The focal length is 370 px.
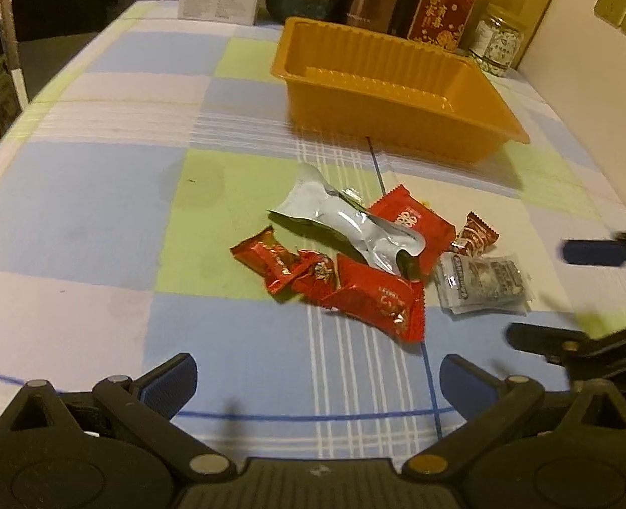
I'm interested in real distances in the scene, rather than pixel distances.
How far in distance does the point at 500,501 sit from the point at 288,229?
0.798ft

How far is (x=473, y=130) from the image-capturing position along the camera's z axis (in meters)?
0.340

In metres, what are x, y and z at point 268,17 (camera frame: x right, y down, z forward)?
(-0.080, -0.422, 0.569)

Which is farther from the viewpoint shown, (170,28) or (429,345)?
(170,28)

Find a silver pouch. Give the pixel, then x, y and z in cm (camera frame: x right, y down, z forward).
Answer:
[343,222], at (2.1, -2.2, 25.9)

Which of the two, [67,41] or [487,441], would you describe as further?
[67,41]

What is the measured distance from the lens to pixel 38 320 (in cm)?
18.7

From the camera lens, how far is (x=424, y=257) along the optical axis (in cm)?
25.5

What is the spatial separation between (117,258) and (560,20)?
0.909 metres

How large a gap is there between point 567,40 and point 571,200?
0.449 metres

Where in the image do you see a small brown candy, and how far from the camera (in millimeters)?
(477, 237), 294 millimeters

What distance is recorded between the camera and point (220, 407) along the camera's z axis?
0.616 feet

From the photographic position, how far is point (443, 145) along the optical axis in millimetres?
371

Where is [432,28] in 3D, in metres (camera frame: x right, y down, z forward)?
(0.218, -0.421, 0.582)

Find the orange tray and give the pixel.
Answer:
(394, 94)

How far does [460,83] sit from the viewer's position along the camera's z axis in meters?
0.463

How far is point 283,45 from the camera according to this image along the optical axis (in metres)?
0.349

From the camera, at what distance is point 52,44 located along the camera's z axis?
63.6 cm

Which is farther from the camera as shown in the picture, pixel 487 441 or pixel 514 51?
pixel 514 51

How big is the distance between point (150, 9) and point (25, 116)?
0.371m

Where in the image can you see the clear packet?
(482, 281)
